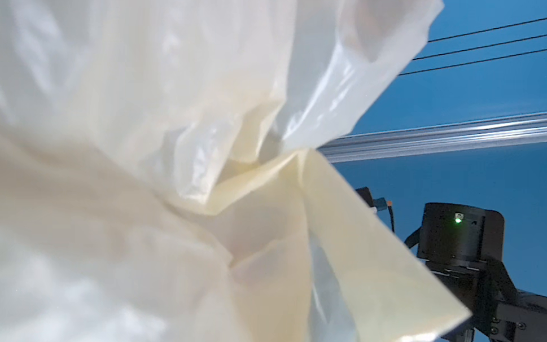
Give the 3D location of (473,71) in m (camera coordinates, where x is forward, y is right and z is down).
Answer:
(0.849, 0.375, -0.173)

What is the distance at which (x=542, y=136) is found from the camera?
954mm

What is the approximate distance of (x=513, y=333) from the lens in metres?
0.38

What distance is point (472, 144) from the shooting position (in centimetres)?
97.8

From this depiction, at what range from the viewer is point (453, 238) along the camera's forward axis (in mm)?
423

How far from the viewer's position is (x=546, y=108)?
928mm

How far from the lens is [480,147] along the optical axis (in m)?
0.98

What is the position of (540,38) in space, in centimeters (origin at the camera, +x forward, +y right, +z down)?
(78.6, 44.7, -20.7)

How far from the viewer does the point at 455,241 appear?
42.1cm

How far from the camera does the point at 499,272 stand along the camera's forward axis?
41.1cm

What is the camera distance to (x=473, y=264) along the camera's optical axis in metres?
0.42
